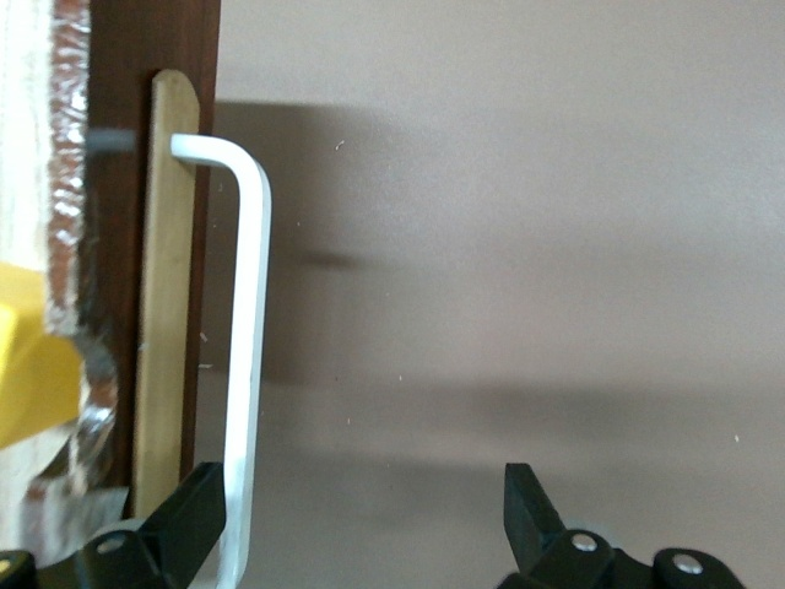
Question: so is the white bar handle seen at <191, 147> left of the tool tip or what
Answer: Yes.

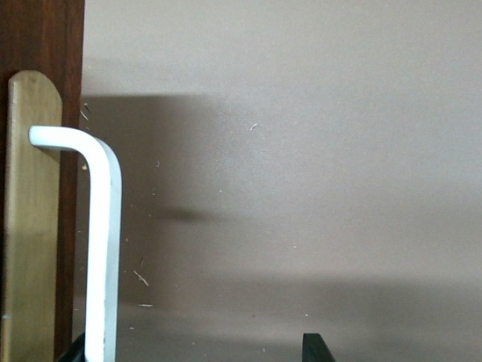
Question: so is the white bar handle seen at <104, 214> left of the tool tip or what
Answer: Yes.

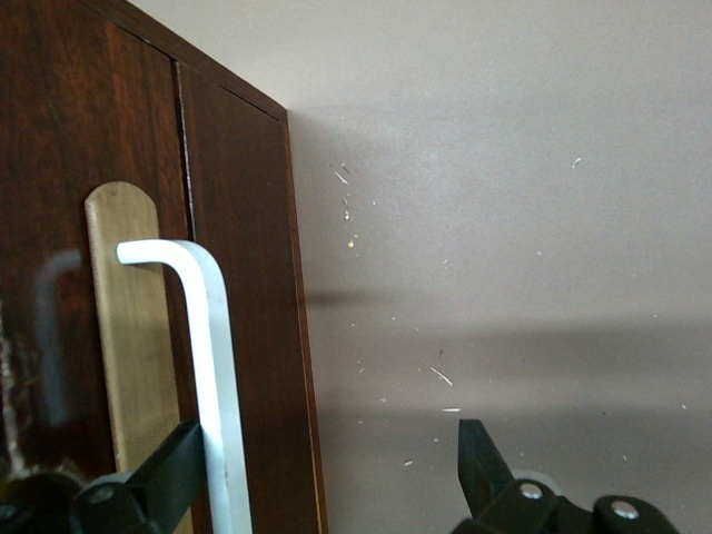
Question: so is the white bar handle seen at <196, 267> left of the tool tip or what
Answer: Yes.

